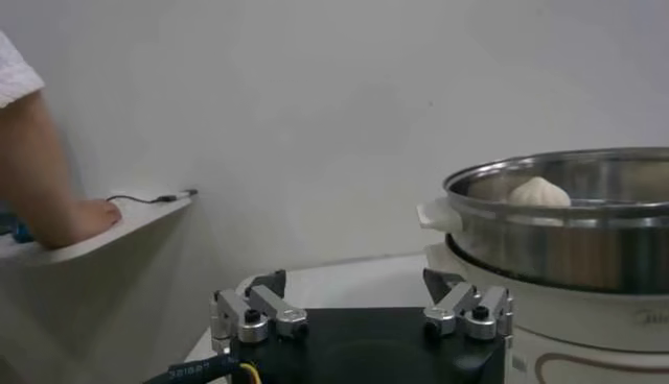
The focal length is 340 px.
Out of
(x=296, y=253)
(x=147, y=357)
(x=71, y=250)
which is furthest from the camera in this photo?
(x=147, y=357)

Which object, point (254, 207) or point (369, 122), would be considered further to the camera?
point (254, 207)

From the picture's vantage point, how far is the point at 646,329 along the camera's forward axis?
0.874 feet

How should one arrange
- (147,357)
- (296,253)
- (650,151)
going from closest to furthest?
(650,151), (296,253), (147,357)

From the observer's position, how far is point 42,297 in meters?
0.878

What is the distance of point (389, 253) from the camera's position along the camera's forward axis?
0.785 metres

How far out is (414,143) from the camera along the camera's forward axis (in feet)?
2.374

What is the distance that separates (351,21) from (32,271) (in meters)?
0.983

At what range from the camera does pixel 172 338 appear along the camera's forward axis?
2.886ft

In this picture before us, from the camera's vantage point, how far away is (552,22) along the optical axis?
0.652 metres

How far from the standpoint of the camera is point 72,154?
77.9 centimetres

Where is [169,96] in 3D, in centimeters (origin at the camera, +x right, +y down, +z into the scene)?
(-36.1, -21.2, 73.4)

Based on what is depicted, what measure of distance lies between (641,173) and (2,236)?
981 millimetres

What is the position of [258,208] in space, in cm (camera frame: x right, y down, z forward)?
(-18.0, 2.9, 78.1)

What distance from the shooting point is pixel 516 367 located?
33.5cm

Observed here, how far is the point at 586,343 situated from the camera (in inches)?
11.31

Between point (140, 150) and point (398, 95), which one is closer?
point (398, 95)

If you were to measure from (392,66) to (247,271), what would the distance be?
56.6 centimetres

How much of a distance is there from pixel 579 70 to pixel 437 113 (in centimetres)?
28.4

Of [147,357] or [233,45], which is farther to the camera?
[147,357]

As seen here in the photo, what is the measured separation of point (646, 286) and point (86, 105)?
38.09 inches

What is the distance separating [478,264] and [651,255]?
0.448 ft

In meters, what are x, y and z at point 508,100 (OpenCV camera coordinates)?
(0.346, -0.191, 0.691)
